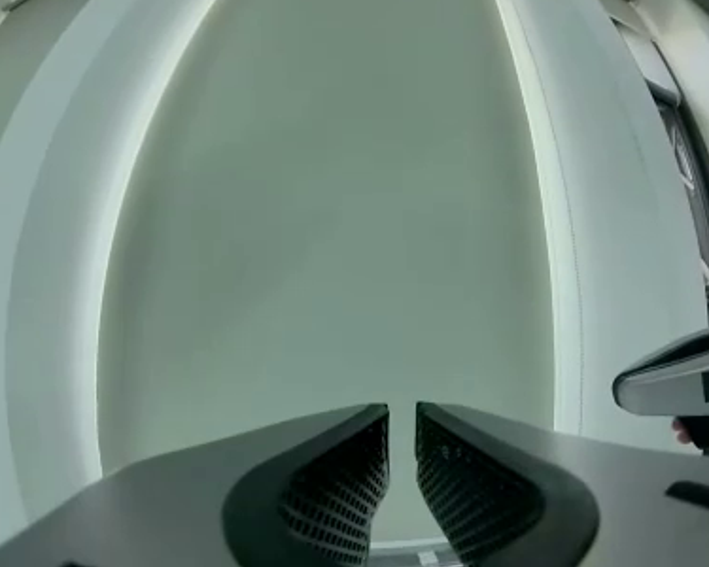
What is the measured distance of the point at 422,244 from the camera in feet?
1.47

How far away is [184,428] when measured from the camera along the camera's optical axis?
42.3 centimetres

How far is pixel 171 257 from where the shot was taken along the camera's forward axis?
459 mm

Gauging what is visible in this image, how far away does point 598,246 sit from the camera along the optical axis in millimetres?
338

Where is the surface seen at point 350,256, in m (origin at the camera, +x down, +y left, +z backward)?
(-0.043, 0.007, -0.450)

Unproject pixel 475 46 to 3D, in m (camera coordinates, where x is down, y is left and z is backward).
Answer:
(-0.576, -0.271, -0.518)

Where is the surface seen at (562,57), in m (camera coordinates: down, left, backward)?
(-0.443, -0.386, -0.365)

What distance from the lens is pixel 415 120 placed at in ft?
1.59

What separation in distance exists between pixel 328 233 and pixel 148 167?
38.9 centimetres

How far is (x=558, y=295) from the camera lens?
42.3 centimetres

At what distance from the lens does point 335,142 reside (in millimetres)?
479

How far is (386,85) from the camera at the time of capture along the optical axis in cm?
49.7

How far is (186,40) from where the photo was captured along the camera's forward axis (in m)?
0.53

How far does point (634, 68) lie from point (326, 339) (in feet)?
2.31

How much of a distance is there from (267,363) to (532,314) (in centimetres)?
44.0

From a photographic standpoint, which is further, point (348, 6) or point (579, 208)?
point (348, 6)

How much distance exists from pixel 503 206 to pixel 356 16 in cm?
59.2

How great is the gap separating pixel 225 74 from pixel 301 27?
213 mm

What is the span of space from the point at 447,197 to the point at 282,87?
395 mm
